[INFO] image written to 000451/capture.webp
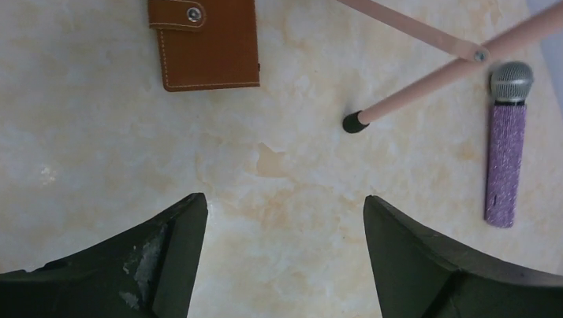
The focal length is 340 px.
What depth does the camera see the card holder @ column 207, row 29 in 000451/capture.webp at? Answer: 9.8 inches
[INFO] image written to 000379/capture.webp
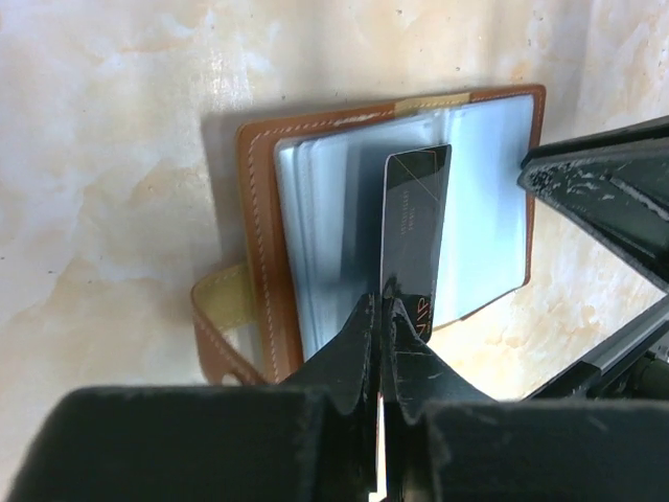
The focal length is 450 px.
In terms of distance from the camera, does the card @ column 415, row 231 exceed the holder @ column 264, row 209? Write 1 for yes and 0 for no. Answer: 1
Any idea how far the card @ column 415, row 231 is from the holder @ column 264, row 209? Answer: 2.1 inches
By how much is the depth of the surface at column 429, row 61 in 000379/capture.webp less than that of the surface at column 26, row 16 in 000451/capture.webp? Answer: 1.8 inches
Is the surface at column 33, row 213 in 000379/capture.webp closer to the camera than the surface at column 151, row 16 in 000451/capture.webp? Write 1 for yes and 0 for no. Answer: 1
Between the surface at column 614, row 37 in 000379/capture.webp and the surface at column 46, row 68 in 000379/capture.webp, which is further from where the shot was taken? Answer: the surface at column 614, row 37 in 000379/capture.webp
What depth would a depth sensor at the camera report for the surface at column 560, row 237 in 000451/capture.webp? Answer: 27.7 inches
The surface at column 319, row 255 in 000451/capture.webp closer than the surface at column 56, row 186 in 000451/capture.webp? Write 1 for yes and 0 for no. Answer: 0
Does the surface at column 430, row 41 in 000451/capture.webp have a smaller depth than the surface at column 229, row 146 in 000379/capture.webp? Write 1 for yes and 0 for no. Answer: 0
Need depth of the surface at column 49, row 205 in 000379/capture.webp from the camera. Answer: 4.3 inches
